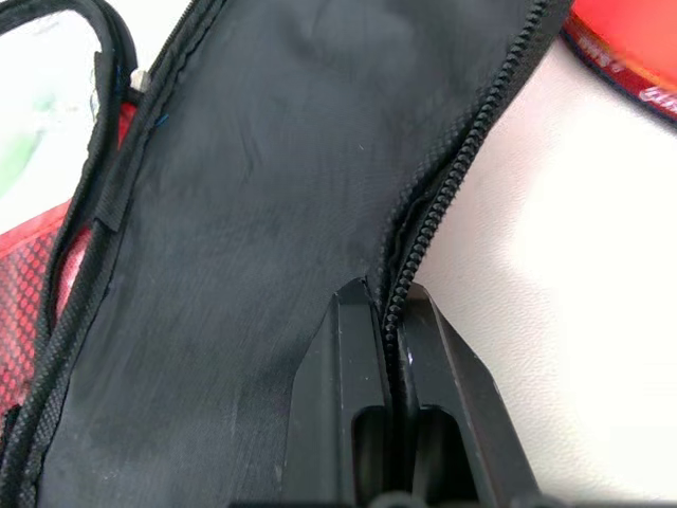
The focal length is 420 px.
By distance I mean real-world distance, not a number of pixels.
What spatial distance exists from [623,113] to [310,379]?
11.9 centimetres

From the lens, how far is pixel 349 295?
0.257 feet

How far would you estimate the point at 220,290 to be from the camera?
0.117 meters

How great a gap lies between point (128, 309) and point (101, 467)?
4.3 cm

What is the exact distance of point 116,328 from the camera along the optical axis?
12.6cm

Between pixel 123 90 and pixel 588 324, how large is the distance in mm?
184

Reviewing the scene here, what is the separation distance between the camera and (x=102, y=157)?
0.156 m

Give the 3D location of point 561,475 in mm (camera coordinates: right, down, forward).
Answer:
(50, 48, 90)

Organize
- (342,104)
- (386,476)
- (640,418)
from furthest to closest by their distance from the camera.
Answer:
(342,104)
(640,418)
(386,476)

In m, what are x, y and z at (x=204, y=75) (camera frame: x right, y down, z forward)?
(-0.050, -0.069, 0.161)

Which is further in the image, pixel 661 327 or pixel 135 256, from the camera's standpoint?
pixel 135 256

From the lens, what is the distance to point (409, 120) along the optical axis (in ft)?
0.376

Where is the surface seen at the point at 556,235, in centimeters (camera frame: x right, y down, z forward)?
(6.0, -0.5, 11.1)

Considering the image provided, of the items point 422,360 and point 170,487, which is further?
point 170,487

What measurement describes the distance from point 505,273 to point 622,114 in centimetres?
5.9

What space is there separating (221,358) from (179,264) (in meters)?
0.035

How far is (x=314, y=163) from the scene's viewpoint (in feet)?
0.406

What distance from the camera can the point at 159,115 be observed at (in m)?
0.158

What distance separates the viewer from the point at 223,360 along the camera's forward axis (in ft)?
0.356

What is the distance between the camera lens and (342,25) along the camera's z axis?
13.9 centimetres

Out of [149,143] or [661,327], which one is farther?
[149,143]

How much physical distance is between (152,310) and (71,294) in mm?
31

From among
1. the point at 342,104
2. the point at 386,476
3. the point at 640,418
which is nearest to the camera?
the point at 386,476
